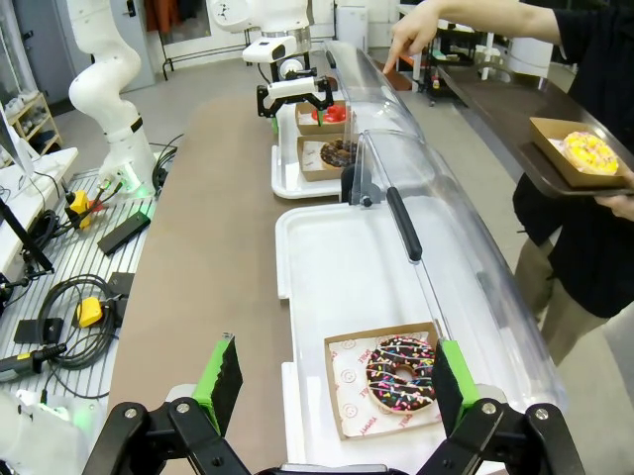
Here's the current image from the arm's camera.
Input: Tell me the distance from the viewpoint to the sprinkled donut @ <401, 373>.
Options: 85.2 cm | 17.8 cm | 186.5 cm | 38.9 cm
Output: 38.9 cm
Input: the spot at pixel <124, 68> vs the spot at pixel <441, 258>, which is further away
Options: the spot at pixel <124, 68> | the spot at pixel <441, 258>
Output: the spot at pixel <124, 68>
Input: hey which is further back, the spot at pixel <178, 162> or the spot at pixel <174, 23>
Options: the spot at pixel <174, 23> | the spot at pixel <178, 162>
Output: the spot at pixel <174, 23>
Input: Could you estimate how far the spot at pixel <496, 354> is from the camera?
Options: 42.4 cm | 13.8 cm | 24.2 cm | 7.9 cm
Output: 42.4 cm
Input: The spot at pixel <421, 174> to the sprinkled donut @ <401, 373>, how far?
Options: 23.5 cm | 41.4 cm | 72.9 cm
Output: 23.5 cm
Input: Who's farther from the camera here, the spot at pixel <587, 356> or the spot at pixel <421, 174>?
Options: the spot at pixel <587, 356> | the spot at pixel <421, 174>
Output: the spot at pixel <587, 356>
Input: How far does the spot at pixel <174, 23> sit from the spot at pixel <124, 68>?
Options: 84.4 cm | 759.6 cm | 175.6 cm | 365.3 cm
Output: 365.3 cm
